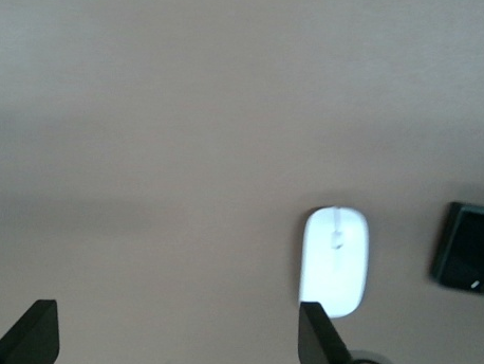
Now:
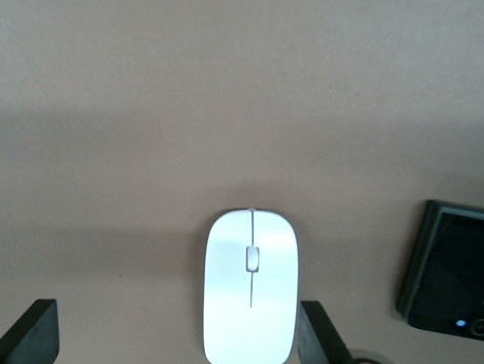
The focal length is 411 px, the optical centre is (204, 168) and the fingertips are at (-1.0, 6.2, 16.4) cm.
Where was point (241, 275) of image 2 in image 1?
[329, 251]
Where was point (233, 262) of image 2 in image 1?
[323, 242]
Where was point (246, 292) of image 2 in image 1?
[332, 261]
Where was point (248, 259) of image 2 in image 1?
[333, 240]
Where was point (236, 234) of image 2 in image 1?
[325, 224]
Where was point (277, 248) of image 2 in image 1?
[353, 232]
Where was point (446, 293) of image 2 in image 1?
[465, 265]
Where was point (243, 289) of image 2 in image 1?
[330, 259]
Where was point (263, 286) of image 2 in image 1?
[344, 257]
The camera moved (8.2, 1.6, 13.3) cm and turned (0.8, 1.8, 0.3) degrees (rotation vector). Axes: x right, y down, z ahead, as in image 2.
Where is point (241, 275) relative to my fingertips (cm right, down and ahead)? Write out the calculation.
Match in image 1: (329, 251)
Lens distortion: small
With the camera's turn undone = (329, 251) rotated by (-0.8, -1.8, -0.3) degrees = (316, 256)
Parallax in x = 316 - 241 = 75 px
Pixels from centre = 316 - 204 = 112 px
Depth = (focal length * move right - pixels from centre * move ahead) / parallax = (411 * 8.2 - 112 * 13.3) / 75 = (3370.2 - 1489.6) / 75 = 1880.6 / 75 = 25.1 cm
Right of the camera = (x - centre x) * depth / focal length = (241 - 204) * 25.1 / 411 = 2.3 cm
Down from the camera = (y - centre y) * depth / focal length = (275 - 168) * 25.1 / 411 = 6.5 cm
From the fingertips = (right, down, depth) - fingertips = (2.3, 6.5, 25.1) - (-1.0, 6.2, 16.4) = (3.3, 0.3, 8.7) cm
If I closed now, would that point be between the fingertips? no
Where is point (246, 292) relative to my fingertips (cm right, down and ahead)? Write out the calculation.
Match in image 1: (332, 261)
Lens distortion: small
With the camera's turn undone = (332, 261) rotated by (-0.8, -1.8, -0.3) degrees = (319, 266)
Parallax in x = 319 - 246 = 73 px
Pixels from centre = 319 - 204 = 115 px
Depth = (focal length * move right - pixels from centre * move ahead) / parallax = (411 * 8.2 - 115 * 13.3) / 73 = (3370.2 - 1529.5) / 73 = 1840.7 / 73 = 25.2 cm
Right of the camera = (x - centre x) * depth / focal length = (246 - 204) * 25.2 / 411 = 2.6 cm
Down from the camera = (y - centre y) * depth / focal length = (292 - 168) * 25.2 / 411 = 7.6 cm
From the fingertips = (right, down, depth) - fingertips = (2.6, 7.6, 25.2) - (-1.0, 6.2, 16.4) = (3.6, 1.4, 8.8) cm
If I closed now, would that point be between the fingertips? no
